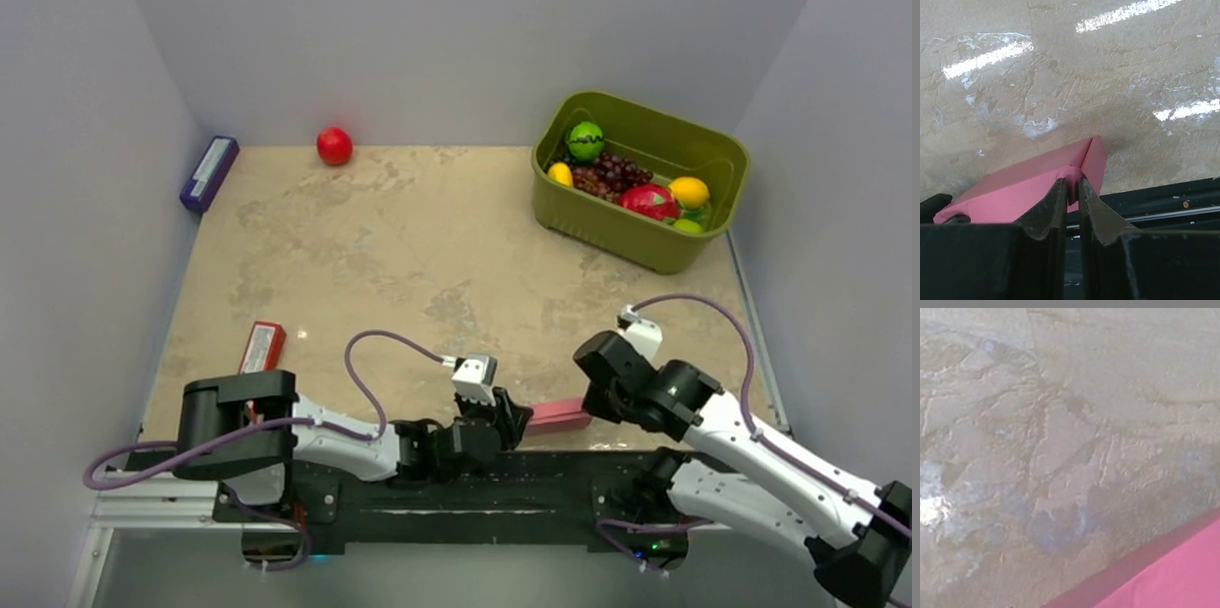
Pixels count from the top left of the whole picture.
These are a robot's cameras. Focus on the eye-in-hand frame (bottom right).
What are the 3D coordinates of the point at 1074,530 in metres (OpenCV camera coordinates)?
(0.002, 0.031, 0.241)

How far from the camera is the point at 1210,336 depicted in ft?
1.10

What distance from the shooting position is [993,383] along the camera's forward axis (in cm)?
24.5

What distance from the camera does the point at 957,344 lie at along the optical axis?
24.3 centimetres

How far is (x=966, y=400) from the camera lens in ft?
0.77

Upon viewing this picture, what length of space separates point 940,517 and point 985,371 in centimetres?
6.7

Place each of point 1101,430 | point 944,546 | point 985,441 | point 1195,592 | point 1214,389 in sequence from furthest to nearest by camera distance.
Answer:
point 1214,389
point 1101,430
point 985,441
point 944,546
point 1195,592

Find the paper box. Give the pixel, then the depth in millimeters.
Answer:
(1207,579), 161 millimeters

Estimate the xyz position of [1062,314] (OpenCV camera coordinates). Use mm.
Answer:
(-3, -65, 279)

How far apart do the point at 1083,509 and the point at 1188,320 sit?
14.1cm

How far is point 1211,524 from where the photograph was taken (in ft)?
0.56

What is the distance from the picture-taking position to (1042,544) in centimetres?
23.1

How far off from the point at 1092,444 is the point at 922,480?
3.20 inches

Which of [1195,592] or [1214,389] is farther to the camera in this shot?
[1214,389]

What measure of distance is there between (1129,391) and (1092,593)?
0.485ft

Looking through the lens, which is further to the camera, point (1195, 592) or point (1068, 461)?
point (1068, 461)

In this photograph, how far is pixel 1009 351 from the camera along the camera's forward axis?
0.26m

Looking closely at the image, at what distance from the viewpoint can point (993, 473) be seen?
0.23 meters
